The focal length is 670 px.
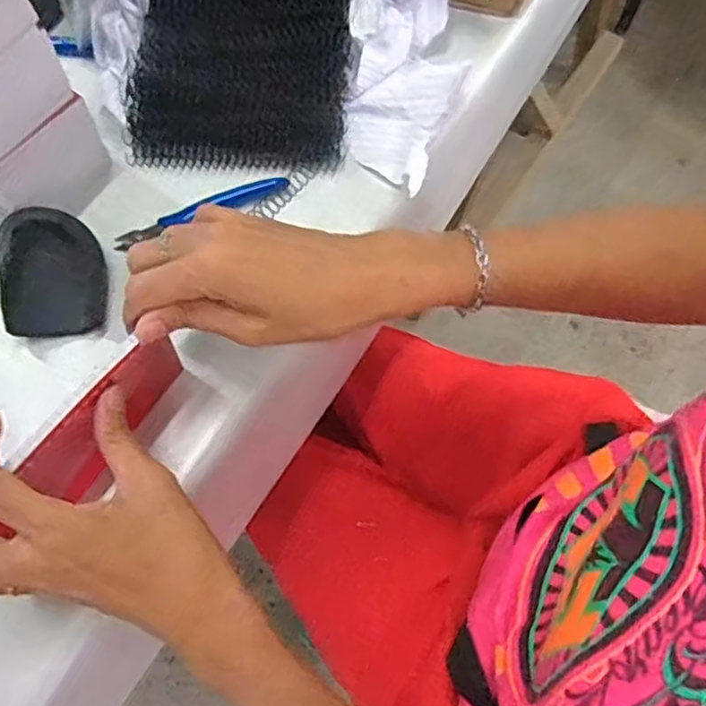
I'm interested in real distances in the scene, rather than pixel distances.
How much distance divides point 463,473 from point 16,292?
36.8cm

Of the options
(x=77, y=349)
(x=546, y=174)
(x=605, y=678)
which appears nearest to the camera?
(x=605, y=678)

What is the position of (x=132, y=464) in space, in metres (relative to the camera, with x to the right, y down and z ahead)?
(-0.110, 0.055, 0.333)

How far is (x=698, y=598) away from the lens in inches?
10.09

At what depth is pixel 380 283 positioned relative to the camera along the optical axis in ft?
1.082

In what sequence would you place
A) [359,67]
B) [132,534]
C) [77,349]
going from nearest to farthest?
1. [132,534]
2. [77,349]
3. [359,67]

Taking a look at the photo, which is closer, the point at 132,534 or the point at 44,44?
the point at 132,534

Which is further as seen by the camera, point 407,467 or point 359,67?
point 407,467

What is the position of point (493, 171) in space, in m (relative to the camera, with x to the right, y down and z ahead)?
(0.258, -0.335, 1.245)

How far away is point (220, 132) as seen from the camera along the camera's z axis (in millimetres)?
484

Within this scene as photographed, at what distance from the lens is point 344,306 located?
33.0 cm

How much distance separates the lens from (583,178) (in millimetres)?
1362

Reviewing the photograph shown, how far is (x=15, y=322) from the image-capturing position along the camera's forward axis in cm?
41.3

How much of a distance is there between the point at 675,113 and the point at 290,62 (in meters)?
1.197

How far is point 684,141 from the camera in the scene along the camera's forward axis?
4.609 feet

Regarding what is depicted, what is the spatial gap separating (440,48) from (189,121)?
206 mm

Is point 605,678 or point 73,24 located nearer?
point 605,678

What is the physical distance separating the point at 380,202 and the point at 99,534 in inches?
11.31

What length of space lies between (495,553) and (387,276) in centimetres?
23.7

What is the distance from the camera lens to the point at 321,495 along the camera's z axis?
59.1 centimetres

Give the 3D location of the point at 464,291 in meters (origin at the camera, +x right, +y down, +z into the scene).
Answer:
(0.055, -0.031, 0.338)

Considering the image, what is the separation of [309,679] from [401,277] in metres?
0.196

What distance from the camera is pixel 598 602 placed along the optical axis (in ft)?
0.959
